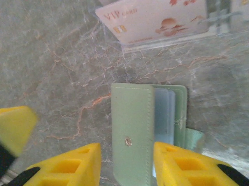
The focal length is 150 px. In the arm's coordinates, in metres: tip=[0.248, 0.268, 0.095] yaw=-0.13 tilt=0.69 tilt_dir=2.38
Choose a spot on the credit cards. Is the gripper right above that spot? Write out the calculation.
Credit cards: pixel (155, 19)
Spot straight below the gripper: (150, 132)
Offset right in the image ≈ -0.002 m
Offset up in the image ≈ 0.095 m
Image right, in the arm's axes = (cos(yaw), sin(yaw)) = (cos(-0.13), sin(-0.13)) = (0.992, -0.130)
Image up, in the arm's axes = (-sin(yaw), cos(yaw)) = (0.130, 0.992)
Move = offset right × image right + offset up × image up = -0.002 × (0.992, -0.130) + 0.095 × (0.130, 0.992) = (0.010, 0.095) m
Target = tip + move = (0.248, 0.268) + (0.010, 0.095) = (0.258, 0.363) m
Distance to move = √(0.010² + 0.095²) = 0.096 m
Lined up (within 0.02 m)? 0.096 ≥ 0.02, so no
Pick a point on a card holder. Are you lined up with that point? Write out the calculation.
Card holder: pixel (130, 128)
Spot straight below the gripper: (150, 132)
Offset right in the image ≈ -0.021 m
Offset up in the image ≈ -0.001 m
Image right, in the arm's axes = (cos(yaw), sin(yaw)) = (cos(-0.13), sin(-0.13)) = (0.992, -0.130)
Image up, in the arm's axes = (-sin(yaw), cos(yaw)) = (0.130, 0.992)
Move = offset right × image right + offset up × image up = -0.021 × (0.992, -0.130) + (-0.001) × (0.130, 0.992) = (-0.021, 0.002) m
Target = tip + move = (0.248, 0.268) + (-0.021, 0.002) = (0.227, 0.270) m
Distance to move = √((-0.021)² + 0.002²) = 0.021 m
Lined up (within 0.02 m)? 0.021 ≥ 0.02, so no
